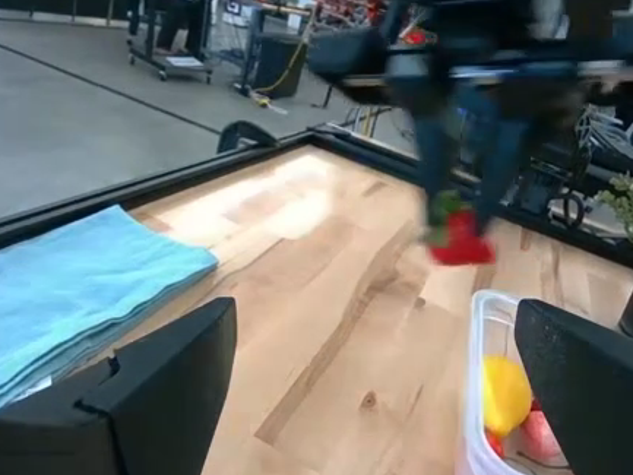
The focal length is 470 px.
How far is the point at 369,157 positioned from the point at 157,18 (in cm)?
397.5

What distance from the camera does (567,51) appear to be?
197 mm

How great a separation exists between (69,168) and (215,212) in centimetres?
215.1

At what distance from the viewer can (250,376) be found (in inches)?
12.21

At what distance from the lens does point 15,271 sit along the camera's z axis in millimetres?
338

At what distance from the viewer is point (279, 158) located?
2.368 ft

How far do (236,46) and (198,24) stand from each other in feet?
1.203

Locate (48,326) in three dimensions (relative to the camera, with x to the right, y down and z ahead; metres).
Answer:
(-0.165, 0.055, 0.298)

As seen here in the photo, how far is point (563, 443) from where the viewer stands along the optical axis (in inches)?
3.44

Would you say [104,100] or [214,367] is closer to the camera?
[214,367]

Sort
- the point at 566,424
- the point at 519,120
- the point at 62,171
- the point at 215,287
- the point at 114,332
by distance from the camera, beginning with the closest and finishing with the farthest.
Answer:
1. the point at 566,424
2. the point at 519,120
3. the point at 114,332
4. the point at 215,287
5. the point at 62,171

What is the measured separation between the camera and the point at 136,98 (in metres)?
3.520

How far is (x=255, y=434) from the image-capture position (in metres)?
0.272

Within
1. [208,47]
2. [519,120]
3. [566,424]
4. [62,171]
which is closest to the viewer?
[566,424]

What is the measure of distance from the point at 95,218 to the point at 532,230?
0.618 m

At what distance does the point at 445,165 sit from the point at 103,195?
0.346 metres

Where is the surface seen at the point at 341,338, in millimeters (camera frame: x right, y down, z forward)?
(20, 79, 370)

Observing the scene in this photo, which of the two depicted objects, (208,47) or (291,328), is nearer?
(291,328)

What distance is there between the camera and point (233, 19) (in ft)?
13.732

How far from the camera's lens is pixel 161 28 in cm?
413.1

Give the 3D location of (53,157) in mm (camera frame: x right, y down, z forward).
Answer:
(-1312, -402, 2404)

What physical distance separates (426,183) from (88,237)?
0.934 feet
